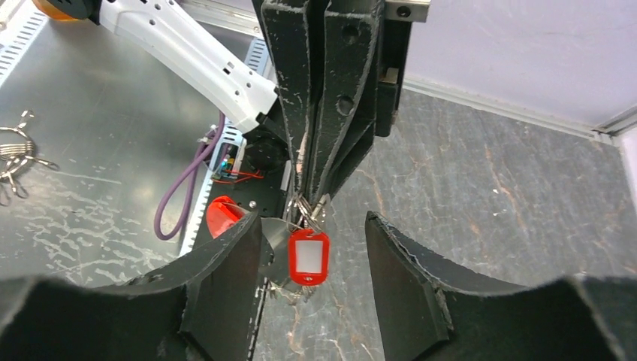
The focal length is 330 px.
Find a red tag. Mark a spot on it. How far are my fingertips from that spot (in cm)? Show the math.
Where the fingertips would meet: at (313, 218), depth ≈ 15.0 cm
Red tag: at (308, 247), depth ≈ 17.4 cm
Forward = object depth - fingertip depth = 17.4 - 15.0 = 2.4 cm
Right of the fingertips ≈ -0.3 cm
Down from the fingertips ≈ 1.9 cm
Straight-line distance = sqrt(forward^2 + right^2 + down^2) = sqrt(2.4^2 + (-0.3)^2 + 1.9^2) = 3.1 cm
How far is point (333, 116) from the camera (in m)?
0.16
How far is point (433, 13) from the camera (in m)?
0.59
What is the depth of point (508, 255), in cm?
56.0
